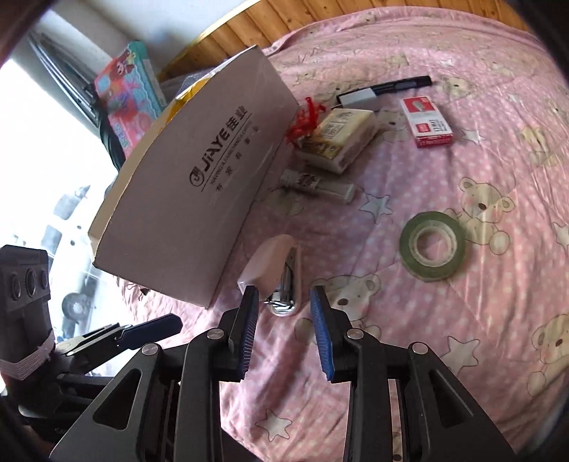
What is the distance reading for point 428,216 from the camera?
126mm

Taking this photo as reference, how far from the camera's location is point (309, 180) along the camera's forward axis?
0.647ft

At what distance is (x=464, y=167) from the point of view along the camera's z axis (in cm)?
12.7

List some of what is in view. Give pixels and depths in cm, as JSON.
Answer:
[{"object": "cardboard box", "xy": [199, 199], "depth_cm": 18.4}]

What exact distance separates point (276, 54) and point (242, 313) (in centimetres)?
69.8

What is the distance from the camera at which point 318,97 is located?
10.92 inches

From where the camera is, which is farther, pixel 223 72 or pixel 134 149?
pixel 134 149

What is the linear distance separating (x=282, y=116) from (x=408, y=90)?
0.564ft

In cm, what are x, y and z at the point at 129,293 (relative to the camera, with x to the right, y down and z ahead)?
(-27.8, 10.5, 31.9)

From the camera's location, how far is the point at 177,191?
0.166 meters

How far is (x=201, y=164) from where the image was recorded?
18.1 cm

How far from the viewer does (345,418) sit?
9.9cm

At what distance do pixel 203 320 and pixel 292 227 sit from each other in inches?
4.98

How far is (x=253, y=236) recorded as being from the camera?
0.212 metres

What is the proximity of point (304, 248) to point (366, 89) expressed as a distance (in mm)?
205

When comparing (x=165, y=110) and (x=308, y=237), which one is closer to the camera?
(x=308, y=237)

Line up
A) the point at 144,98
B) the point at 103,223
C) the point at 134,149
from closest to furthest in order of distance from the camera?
1. the point at 103,223
2. the point at 134,149
3. the point at 144,98

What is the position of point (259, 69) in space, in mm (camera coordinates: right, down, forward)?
(-28, -207, 214)
